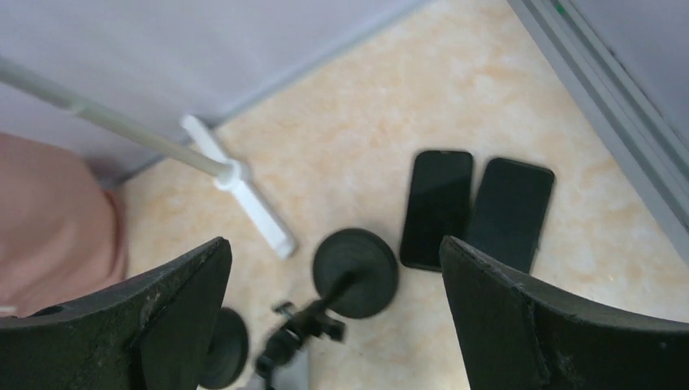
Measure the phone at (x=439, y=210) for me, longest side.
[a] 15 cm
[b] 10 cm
a
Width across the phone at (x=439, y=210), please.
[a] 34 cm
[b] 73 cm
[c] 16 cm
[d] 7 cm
d
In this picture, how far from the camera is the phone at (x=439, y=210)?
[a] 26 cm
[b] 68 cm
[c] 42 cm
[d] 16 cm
c
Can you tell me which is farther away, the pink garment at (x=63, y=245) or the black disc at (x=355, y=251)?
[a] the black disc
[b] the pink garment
b
